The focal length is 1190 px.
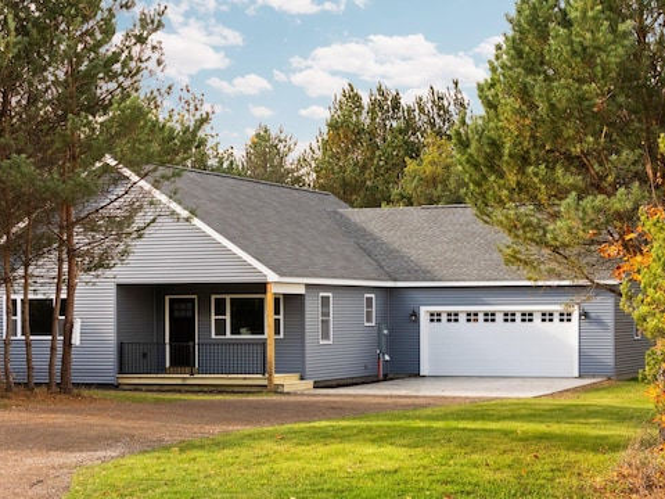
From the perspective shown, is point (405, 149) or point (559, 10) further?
point (405, 149)

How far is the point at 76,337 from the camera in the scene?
29343 mm

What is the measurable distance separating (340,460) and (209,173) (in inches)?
794

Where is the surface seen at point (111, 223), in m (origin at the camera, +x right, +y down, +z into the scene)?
(-4.50, -0.52, 24.07)

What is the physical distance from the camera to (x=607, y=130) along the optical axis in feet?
50.7

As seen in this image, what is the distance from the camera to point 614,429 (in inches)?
673

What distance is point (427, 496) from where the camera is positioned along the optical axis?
37.9 feet

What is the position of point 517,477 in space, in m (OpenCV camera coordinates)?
(1.95, 2.41, 12.59)

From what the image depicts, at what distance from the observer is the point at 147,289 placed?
30.4m

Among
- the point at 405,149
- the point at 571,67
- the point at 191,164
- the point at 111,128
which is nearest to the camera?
the point at 571,67

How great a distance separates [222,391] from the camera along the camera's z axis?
90.9 ft

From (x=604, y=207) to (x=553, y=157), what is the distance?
124 centimetres

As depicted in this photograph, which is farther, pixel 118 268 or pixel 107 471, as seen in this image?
pixel 118 268

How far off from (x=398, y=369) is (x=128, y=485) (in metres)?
20.6

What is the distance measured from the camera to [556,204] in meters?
16.3

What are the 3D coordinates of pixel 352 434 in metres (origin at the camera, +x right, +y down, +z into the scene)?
(0.27, 2.50, 16.06)

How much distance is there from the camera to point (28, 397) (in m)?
23.5

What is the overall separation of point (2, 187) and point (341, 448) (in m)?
11.1

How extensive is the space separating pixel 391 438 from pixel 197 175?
699 inches

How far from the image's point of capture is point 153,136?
23297 millimetres

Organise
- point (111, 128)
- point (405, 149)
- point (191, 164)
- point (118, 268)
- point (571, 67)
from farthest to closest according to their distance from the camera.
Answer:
point (405, 149) > point (191, 164) > point (118, 268) > point (111, 128) > point (571, 67)

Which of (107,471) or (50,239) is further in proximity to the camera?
(50,239)

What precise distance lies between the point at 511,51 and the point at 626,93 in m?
1.70
